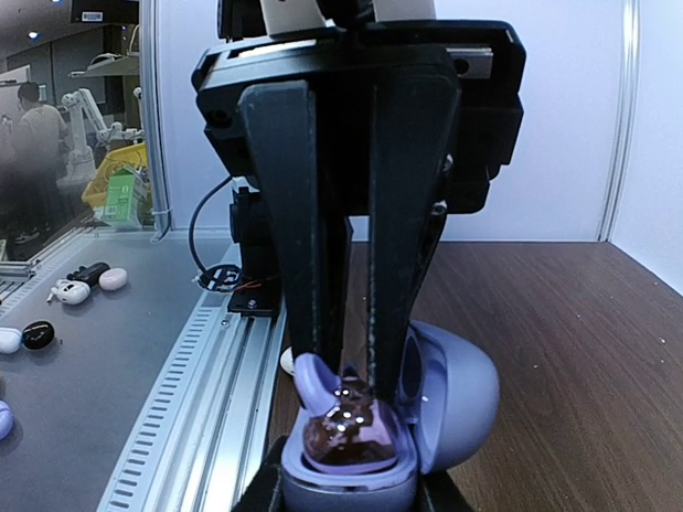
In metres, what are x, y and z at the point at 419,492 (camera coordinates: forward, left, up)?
(0.068, -0.017, -0.051)

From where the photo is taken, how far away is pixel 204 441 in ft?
0.943

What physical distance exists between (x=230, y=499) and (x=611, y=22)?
40.40 inches

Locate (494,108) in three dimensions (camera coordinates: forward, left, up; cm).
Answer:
(10.4, -4.8, 4.6)

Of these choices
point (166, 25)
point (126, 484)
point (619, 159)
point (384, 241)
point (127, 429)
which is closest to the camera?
point (384, 241)

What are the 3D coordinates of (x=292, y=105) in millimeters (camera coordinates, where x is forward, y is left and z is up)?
(82, 11, 35)

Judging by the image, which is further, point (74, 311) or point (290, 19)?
point (74, 311)

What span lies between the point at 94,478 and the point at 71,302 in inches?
12.56

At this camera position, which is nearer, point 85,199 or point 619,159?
point 619,159

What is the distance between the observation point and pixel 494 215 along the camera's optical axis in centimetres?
74.7

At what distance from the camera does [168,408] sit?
318 millimetres

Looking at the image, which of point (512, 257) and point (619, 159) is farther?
point (619, 159)

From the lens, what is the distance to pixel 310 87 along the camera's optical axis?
8.8 cm

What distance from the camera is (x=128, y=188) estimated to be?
715 millimetres

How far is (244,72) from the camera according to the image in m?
0.089

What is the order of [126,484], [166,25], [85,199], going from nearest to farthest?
[126,484] → [166,25] → [85,199]

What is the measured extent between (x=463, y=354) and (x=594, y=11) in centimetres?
89.0

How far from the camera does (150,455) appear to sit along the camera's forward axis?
265 millimetres

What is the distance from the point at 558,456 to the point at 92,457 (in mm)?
418

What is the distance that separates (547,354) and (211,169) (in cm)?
65.4

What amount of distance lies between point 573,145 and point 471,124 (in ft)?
2.504

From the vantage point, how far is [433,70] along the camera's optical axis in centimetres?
7.7

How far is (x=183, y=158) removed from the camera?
681 mm
